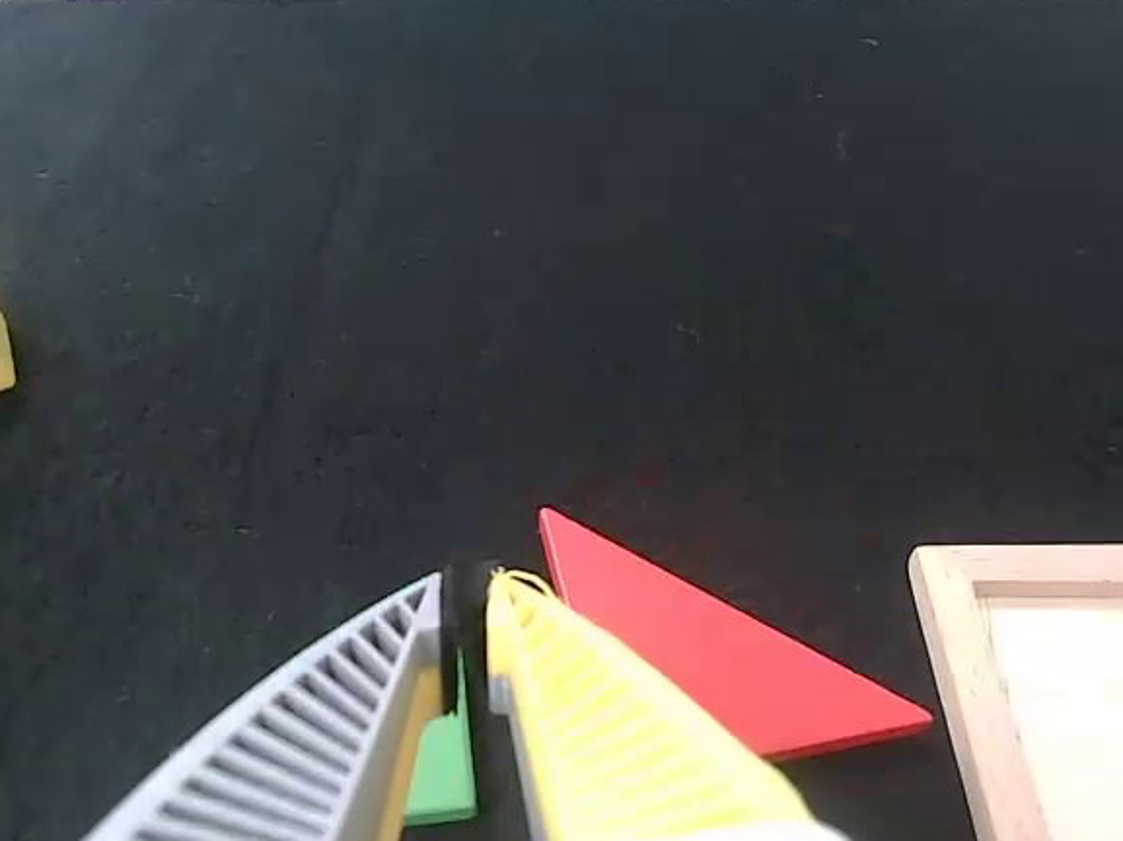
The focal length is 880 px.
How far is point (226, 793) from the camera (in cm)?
8.1
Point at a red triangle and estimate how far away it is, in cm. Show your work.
Location: (707, 643)
Endpoints: (550, 574), (864, 743)
Size in the image = sqrt((864 - 550)**2 + (743 - 574)**2) = 357 px
Real size ~ 7.1 cm
Depth = focal length * real size / size in the image = 880 * 7.1 / 357 = 17.5 cm
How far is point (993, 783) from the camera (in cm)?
16.9
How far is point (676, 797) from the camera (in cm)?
8.2
